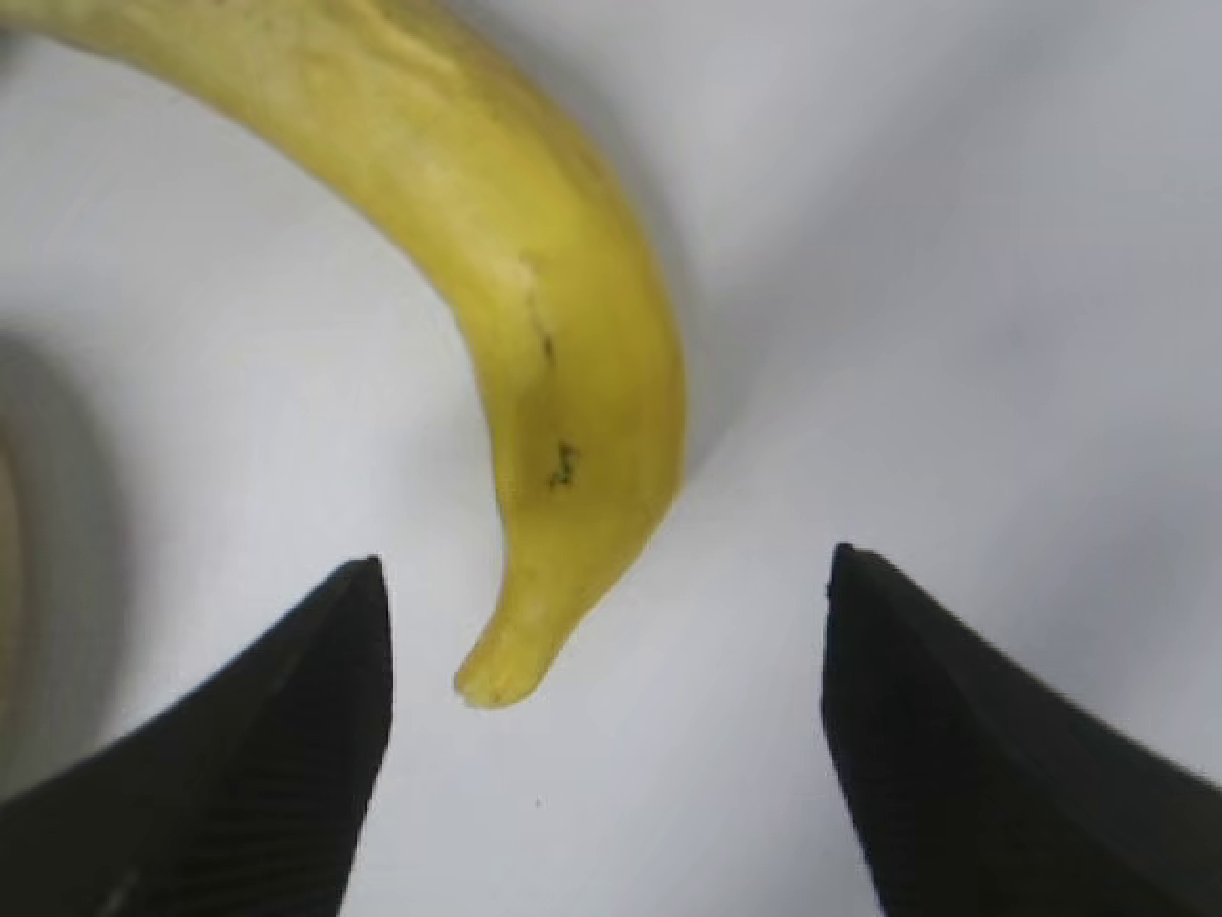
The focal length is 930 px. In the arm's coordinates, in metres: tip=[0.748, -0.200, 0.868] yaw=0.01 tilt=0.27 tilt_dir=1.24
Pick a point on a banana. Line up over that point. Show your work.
Banana: pixel (388, 96)
Spot straight below the gripper: (583, 543)
Error right in the image ≈ -0.028 m
Error up in the image ≈ 0.069 m
Image right, in the arm's axes = (cos(yaw), sin(yaw)) = (cos(0.01), sin(0.01)) = (1.000, 0.010)
Image up, in the arm's axes = (-sin(yaw), cos(yaw)) = (-0.010, 1.000)
Move = error right × image right + error up × image up = -0.028 × (1.000, 0.010) + 0.069 × (-0.010, 1.000) = (-0.029, 0.069) m
New position = tip + move = (0.748, -0.200) + (-0.029, 0.069) = (0.719, -0.131) m
Distance to move = √((-0.029)² + 0.069²) = 0.075 m
Lined up already (within 0.02 m)? 0.075 ≥ 0.02, so no
